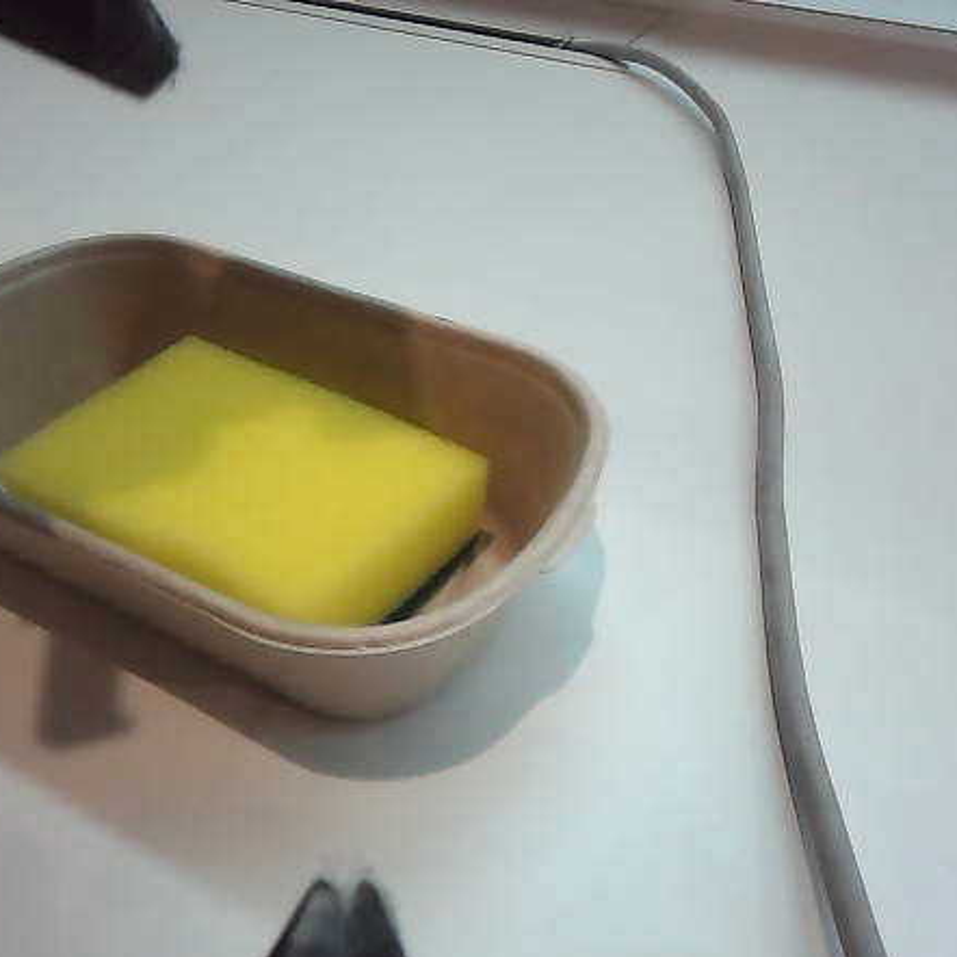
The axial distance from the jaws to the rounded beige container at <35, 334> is 0.21m.
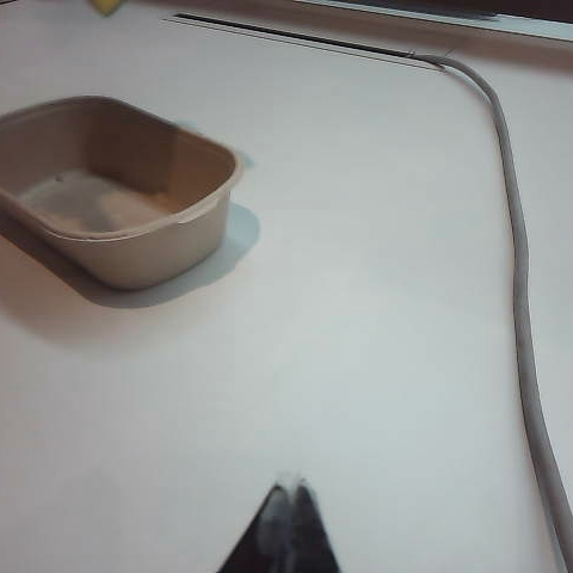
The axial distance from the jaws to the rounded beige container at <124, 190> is 0.29m.
